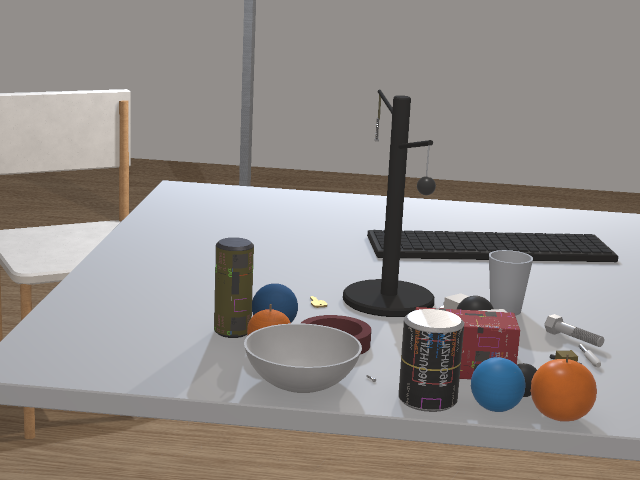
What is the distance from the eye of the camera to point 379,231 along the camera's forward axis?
6.900ft

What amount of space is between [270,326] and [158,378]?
162 millimetres

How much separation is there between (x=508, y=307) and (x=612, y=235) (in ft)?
1.827

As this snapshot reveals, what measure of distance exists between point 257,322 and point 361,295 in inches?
10.61

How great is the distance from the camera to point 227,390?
1.440m

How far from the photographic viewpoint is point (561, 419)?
1380mm

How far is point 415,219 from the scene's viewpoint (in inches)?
88.92

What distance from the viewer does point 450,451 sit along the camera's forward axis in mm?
3077

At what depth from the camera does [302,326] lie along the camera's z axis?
5.015ft

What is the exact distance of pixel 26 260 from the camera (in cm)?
300.4

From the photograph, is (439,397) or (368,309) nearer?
(439,397)

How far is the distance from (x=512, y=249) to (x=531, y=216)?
30.9 cm

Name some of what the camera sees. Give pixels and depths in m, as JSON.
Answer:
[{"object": "keyboard", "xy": [496, 241], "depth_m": 2.076}, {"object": "ball", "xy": [277, 300], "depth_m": 1.613}]

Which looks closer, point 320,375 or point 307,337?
point 320,375

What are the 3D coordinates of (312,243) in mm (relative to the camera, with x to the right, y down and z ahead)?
(-14, 6, 2069)

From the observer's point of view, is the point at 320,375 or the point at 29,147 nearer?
the point at 320,375

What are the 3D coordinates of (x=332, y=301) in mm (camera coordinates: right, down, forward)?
(19, 95, 1776)

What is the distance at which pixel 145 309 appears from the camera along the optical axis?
5.590 ft
